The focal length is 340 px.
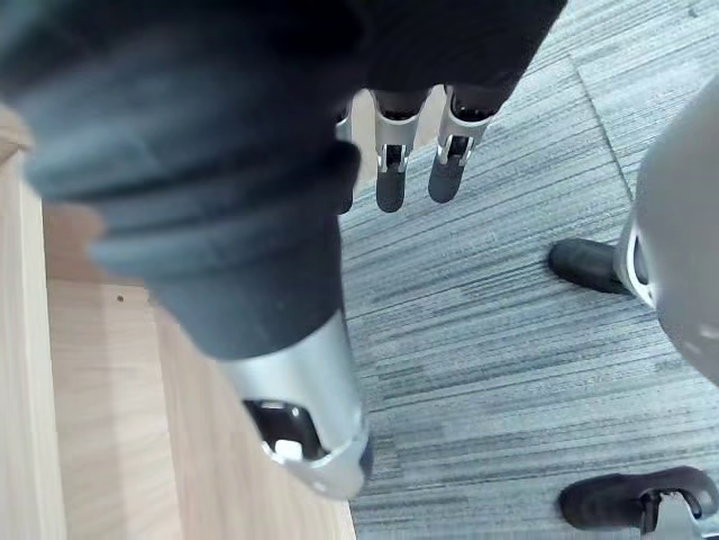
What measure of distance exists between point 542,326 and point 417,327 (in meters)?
0.197

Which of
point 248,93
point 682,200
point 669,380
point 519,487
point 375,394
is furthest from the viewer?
point 375,394

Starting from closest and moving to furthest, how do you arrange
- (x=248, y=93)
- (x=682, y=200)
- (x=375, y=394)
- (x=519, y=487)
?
(x=248, y=93)
(x=682, y=200)
(x=519, y=487)
(x=375, y=394)

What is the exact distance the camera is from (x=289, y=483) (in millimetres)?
611

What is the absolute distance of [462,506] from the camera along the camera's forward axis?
0.556 meters

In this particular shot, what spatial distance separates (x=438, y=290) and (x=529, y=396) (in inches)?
8.54

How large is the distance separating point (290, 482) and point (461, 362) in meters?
0.370

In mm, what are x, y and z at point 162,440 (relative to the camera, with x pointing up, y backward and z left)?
(-328, -712, 390)

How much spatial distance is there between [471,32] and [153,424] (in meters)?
0.839

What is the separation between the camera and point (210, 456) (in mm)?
681

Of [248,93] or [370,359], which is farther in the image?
[370,359]

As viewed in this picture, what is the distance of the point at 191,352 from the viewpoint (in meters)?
0.722

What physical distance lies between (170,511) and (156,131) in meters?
0.863

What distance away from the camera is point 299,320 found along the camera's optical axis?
0.208 ft

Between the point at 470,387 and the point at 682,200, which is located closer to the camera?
the point at 682,200

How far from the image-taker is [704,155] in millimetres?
127

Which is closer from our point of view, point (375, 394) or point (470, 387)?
point (470, 387)

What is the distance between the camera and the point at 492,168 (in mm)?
587

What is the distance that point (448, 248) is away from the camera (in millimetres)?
604

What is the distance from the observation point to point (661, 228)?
160 millimetres

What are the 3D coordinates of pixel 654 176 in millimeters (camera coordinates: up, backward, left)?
(50, -158, -143)

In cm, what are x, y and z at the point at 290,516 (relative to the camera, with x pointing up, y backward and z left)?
(-41.6, -60.7, 10.5)

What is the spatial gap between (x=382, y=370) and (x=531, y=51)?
0.592m
